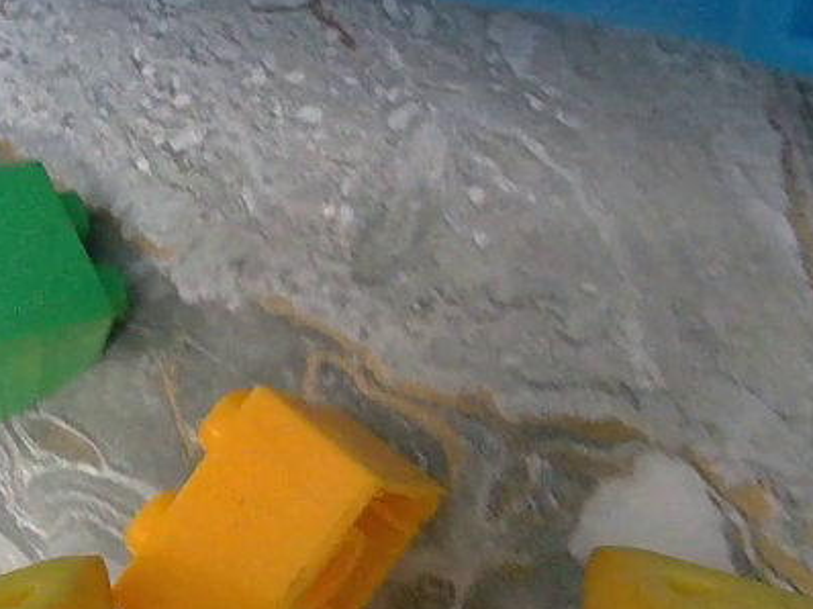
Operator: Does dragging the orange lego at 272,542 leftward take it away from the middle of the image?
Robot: yes
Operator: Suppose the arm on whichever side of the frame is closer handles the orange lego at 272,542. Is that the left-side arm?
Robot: yes
